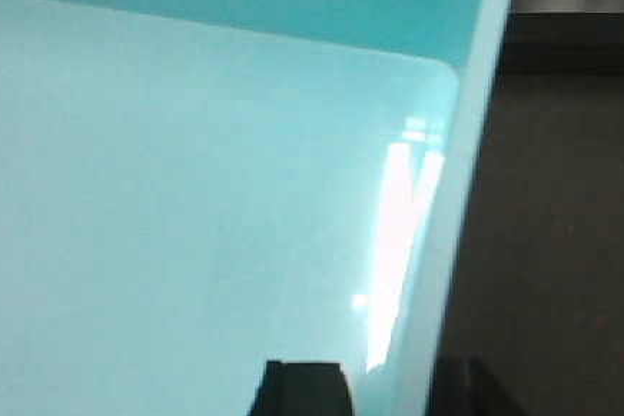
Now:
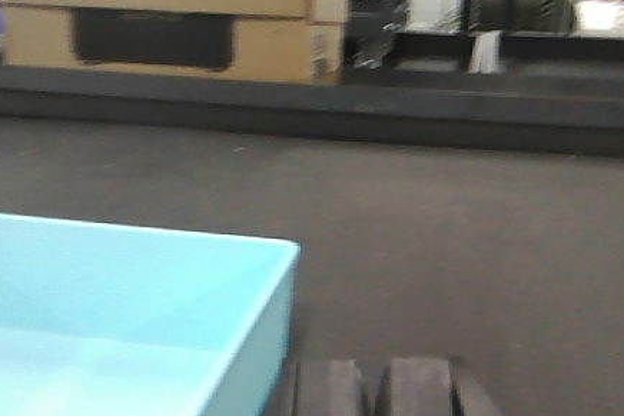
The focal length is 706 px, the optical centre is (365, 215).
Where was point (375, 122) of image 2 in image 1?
[586, 61]
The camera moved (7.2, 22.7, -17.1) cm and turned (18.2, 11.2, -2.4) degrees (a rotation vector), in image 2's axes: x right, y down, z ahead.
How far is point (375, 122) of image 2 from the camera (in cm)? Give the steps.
Same point in image 1: (586, 61)
Lens distortion: small
Corrected for the turn = (586, 61) rotated by (-18.2, -11.2, 2.4) degrees = (439, 296)
Shift in y = 296 - 122 = 174 px
Pixels from centre = 296 - 215 = 81 px
Depth = (focal length · move down - pixels from centre · move ahead) / shift = (706 · 22.7 - 81 · (-17.1)) / 174 = (16026.2 - (-1385.1)) / 174 = 17411.3 / 174 = 100.1 cm
